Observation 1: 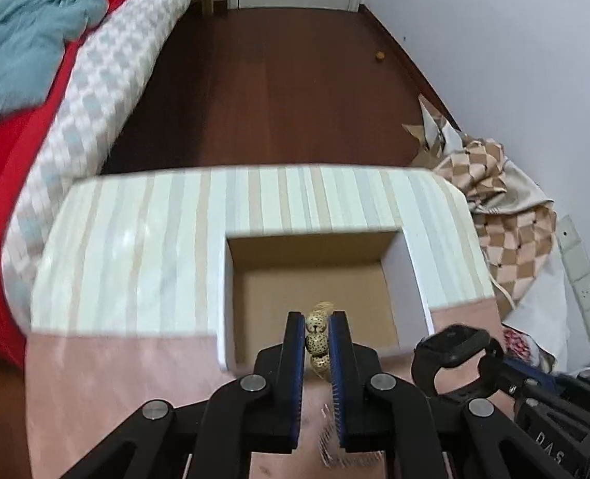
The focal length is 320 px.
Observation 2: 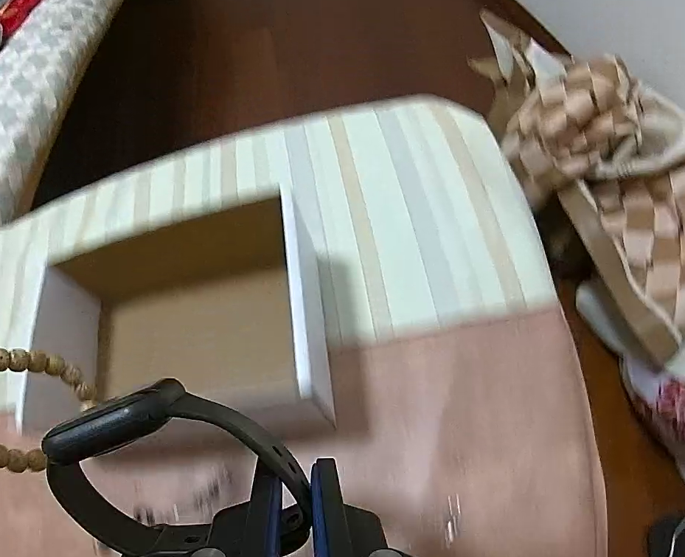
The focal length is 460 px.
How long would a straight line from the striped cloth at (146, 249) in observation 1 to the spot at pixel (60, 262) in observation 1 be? 12.9 cm.
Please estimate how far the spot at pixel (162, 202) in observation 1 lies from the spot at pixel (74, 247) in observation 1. 13.6 cm.
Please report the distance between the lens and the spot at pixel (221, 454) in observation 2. 25.4 cm.
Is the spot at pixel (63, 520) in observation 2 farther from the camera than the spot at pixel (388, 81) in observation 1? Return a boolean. False
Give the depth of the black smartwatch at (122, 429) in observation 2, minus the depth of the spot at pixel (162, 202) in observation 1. -28.4 cm.
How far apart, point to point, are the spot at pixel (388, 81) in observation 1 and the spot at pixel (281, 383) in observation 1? 159.9 cm.
